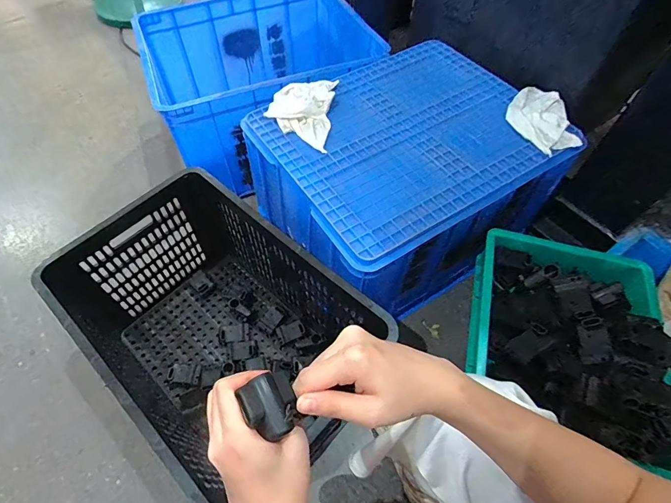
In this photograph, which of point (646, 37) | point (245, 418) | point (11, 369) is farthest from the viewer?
point (11, 369)

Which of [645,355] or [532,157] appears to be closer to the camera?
[645,355]

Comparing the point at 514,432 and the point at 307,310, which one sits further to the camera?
the point at 307,310

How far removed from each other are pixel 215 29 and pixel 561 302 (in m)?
1.18

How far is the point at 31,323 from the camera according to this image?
90.3cm

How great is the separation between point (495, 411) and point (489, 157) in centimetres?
53.9

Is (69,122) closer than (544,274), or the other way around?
(544,274)

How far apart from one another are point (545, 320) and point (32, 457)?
3.346 feet

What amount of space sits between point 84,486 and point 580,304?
37.68 inches

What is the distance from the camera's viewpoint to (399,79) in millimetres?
855

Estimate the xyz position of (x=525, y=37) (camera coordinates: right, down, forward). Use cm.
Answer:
(39.2, -44.7, 82.2)

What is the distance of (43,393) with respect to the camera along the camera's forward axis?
2.704ft

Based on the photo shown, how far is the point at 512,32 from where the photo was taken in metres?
0.84

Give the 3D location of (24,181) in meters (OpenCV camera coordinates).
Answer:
(-1.003, -0.225, 1.158)

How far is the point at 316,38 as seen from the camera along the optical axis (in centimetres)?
125.0

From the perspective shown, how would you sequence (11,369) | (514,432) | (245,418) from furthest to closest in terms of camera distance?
1. (11,369)
2. (514,432)
3. (245,418)

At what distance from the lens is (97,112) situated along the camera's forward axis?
4.360ft

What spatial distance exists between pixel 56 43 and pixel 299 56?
3.618 ft

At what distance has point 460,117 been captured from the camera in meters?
0.79

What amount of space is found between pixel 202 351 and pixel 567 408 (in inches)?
27.71

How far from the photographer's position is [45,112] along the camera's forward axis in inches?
52.59

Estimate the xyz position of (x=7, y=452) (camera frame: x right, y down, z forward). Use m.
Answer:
(-0.697, 0.427, 0.760)

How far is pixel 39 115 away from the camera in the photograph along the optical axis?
132.7 centimetres
